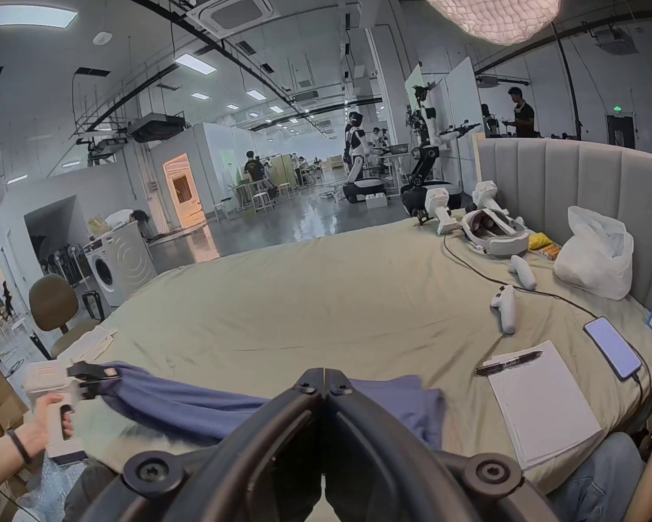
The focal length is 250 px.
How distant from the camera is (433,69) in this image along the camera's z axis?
5.24 m

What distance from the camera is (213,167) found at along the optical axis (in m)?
6.29

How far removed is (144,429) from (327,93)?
8.37 m

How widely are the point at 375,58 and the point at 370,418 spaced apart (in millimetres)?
6814

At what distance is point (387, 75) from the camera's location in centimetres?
466.3

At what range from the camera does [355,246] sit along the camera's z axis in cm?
100.8

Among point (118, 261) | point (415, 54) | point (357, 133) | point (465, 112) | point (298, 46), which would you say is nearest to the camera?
point (118, 261)

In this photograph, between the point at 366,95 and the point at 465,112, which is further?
the point at 366,95

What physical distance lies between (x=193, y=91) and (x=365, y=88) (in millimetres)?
5220

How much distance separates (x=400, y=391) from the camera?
0.35 meters

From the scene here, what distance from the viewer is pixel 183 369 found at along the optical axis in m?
0.50

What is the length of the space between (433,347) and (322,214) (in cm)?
377.0

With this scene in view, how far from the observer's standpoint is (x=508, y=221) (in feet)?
2.41

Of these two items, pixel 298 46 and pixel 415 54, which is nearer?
pixel 415 54

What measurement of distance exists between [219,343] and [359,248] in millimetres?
624

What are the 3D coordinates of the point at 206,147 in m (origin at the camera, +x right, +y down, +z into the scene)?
(-3.430, -3.239, 6.069)

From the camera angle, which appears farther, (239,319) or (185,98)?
(185,98)

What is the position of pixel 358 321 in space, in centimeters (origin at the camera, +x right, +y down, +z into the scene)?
(7.5, 14.1, 56.2)

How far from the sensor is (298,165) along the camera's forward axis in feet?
22.20

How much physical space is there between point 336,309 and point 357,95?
7.48 metres

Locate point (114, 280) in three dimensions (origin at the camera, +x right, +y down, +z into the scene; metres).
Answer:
(-2.340, 0.210, 2.076)

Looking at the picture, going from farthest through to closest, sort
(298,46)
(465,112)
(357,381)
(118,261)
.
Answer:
(298,46), (465,112), (118,261), (357,381)

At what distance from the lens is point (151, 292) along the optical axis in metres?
1.06
